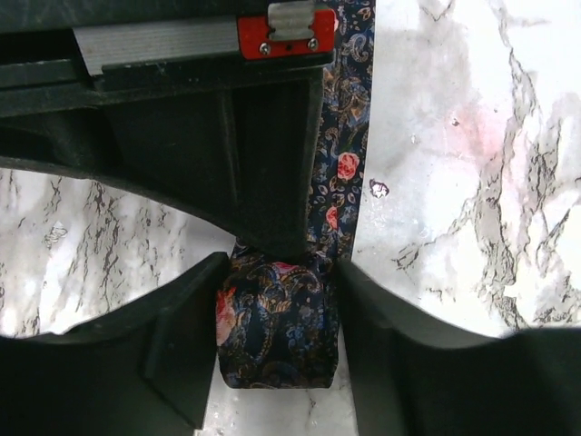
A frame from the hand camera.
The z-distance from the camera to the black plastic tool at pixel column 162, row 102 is 3.5 in.
